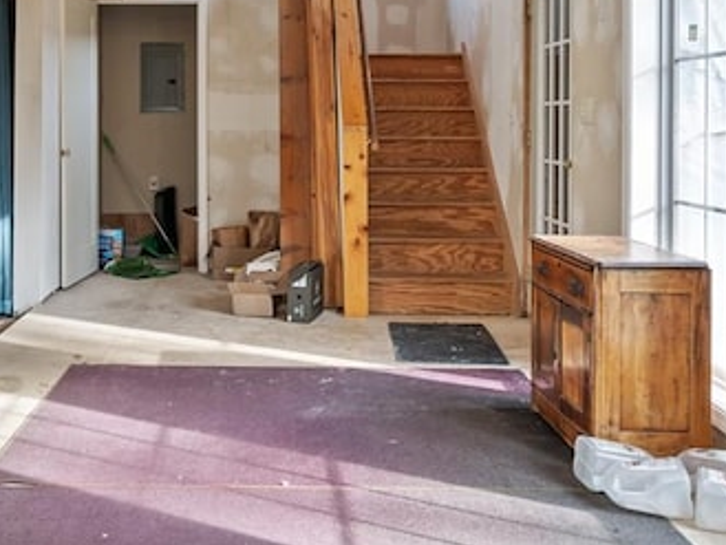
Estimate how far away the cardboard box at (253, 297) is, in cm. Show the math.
Edge pixels: (230, 299), (277, 299)
True size ≈ 29.3 cm
Apparent size = 277 - 230 = 47 px
Focal length ≈ 840 px
Distance from the camera = focal length × true size / apparent size = 840 × 29.3 / 47 = 523.7 cm
